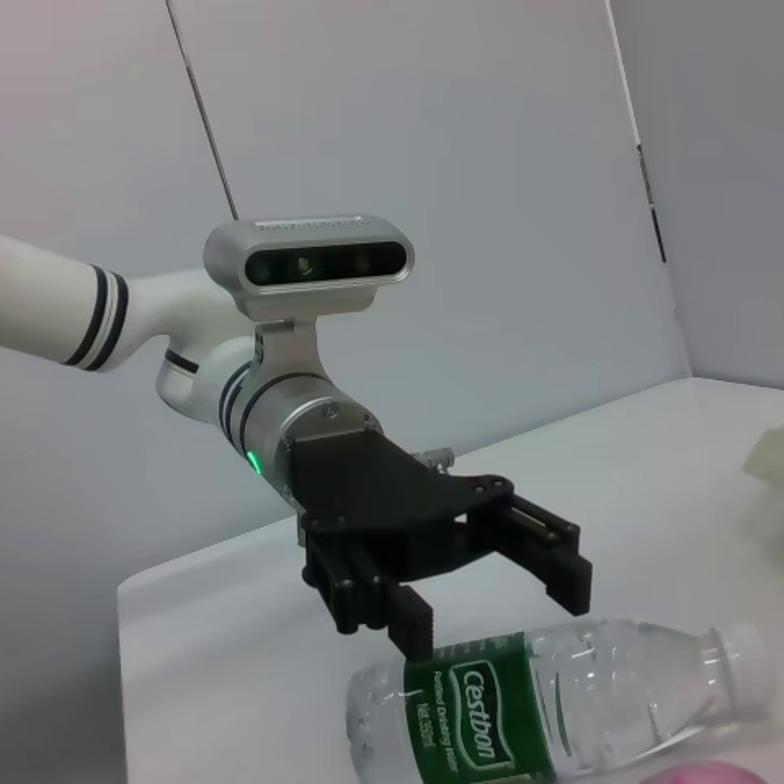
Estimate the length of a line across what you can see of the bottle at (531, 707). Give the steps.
Physical span ≈ 18.8 cm
Endpoints: (352, 744), (768, 659)
Apparent span = sqrt((768 - 352)^2 + (744 - 659)^2) = 425 px
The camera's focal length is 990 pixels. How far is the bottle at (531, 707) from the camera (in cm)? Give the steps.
Depth = focal length * physical span / apparent span = 990 * 18.8 / 425 = 43.8 cm
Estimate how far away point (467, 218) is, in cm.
95.8
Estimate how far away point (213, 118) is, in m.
0.888
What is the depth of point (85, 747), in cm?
94.9
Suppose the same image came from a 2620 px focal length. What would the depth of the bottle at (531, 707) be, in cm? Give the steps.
Depth = focal length * physical span / apparent span = 2620 * 18.8 / 425 = 115.9 cm
